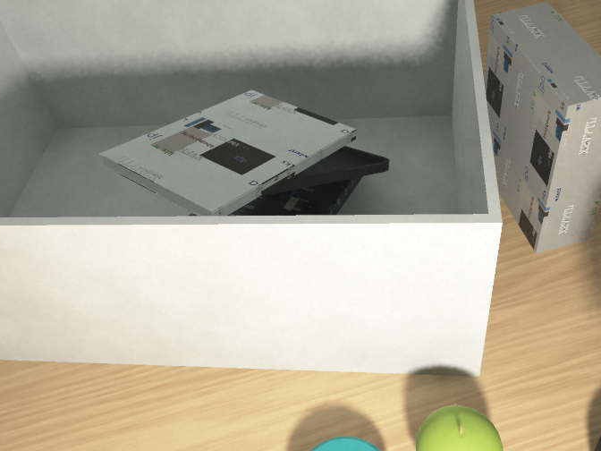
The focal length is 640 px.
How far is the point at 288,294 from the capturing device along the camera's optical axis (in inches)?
21.56

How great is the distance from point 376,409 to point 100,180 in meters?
0.498

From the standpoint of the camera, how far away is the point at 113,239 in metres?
0.517

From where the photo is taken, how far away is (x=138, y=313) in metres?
0.598

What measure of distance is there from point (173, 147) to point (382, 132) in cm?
32.7

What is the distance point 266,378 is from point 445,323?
196 millimetres

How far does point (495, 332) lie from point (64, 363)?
1.483 ft

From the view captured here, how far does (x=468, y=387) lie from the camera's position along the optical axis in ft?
1.993

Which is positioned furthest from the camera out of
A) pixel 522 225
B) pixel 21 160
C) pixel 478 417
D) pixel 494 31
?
pixel 21 160

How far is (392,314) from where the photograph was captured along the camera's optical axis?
0.552m

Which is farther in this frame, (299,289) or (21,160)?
(21,160)

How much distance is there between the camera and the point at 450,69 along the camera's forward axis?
816 millimetres

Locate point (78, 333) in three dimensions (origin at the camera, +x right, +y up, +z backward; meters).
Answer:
(-0.221, -0.107, -0.638)

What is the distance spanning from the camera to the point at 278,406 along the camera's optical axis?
62.0 centimetres

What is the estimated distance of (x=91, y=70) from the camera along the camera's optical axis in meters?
0.881

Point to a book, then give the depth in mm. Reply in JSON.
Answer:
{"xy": [228, 152], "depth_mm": 645}

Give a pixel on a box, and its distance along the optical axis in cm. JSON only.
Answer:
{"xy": [551, 123], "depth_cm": 59.2}

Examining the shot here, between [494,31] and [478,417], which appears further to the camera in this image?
[494,31]

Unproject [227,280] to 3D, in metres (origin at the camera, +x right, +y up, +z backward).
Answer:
(-0.062, -0.047, -0.542)
